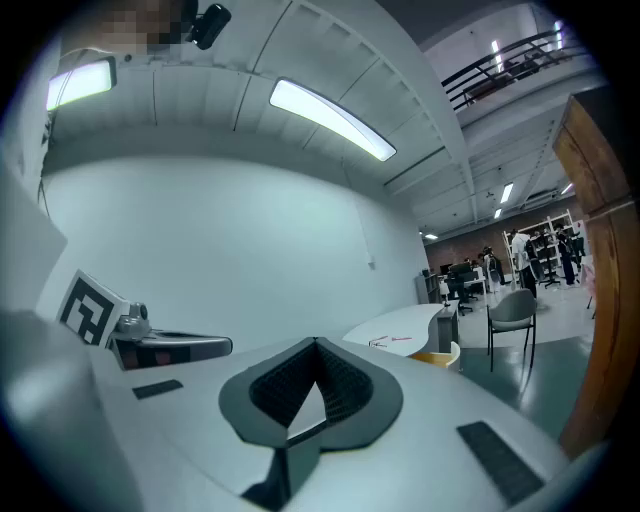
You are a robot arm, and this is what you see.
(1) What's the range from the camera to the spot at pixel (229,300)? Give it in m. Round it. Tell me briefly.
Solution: Seen from the camera, the spot at pixel (229,300) lies at a depth of 0.76 m.
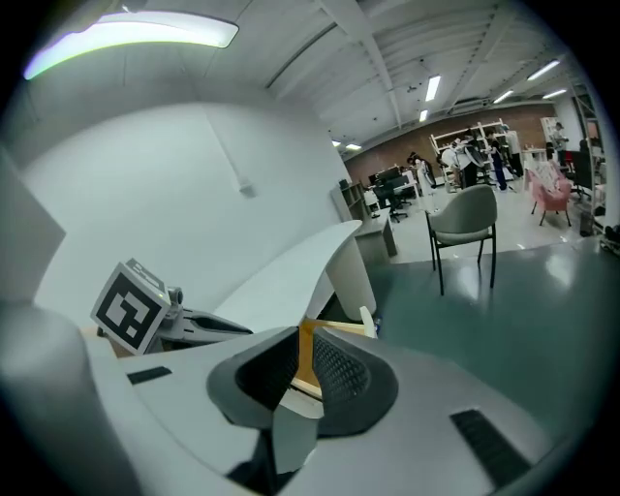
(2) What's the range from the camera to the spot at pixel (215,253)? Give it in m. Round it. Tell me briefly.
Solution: Seen from the camera, the spot at pixel (215,253) lies at a depth of 0.78 m.
